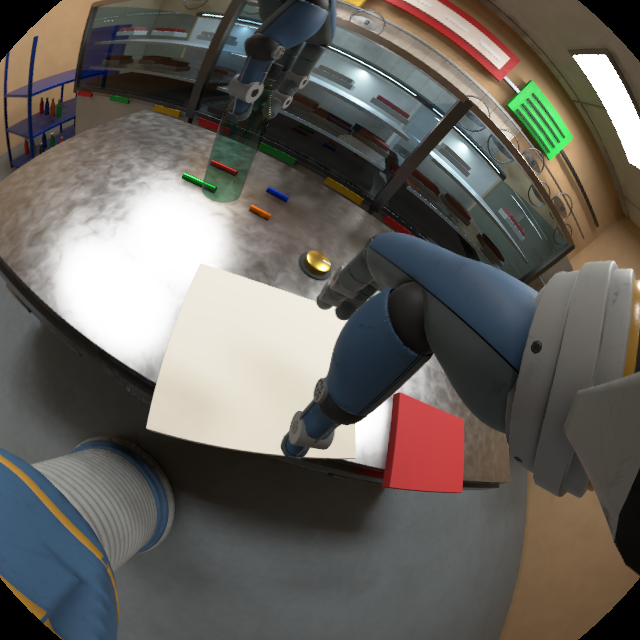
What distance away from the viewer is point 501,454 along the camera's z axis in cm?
84.9

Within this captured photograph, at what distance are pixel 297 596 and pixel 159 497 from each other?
1.036 meters

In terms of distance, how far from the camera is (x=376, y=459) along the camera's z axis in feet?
1.861

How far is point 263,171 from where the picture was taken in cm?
99.1

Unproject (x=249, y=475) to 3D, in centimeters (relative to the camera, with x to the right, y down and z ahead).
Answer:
(-38.5, 84.8, 113.1)

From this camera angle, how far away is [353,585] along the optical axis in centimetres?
93.7

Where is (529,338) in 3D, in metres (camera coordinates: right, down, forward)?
(0.064, 0.006, 0.057)

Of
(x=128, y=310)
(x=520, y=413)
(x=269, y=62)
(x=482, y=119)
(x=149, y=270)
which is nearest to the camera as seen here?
(x=520, y=413)

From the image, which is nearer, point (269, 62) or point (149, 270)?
point (269, 62)

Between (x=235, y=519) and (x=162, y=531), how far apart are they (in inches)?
16.76

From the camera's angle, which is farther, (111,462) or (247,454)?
(247,454)

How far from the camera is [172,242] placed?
58.7cm

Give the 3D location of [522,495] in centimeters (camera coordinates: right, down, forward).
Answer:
(306.9, 266.0, 216.3)

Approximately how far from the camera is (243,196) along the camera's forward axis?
2.719 ft

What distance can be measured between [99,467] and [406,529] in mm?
1951

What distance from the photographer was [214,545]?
2.688 feet

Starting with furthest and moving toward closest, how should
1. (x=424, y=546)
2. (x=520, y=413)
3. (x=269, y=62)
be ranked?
(x=424, y=546)
(x=269, y=62)
(x=520, y=413)

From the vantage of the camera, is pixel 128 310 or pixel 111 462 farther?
pixel 111 462

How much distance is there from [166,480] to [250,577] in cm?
73.4

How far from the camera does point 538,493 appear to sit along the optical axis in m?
2.058

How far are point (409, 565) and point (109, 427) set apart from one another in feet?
7.345

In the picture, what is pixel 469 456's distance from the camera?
73.7 centimetres

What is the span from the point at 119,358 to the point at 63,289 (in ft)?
0.836
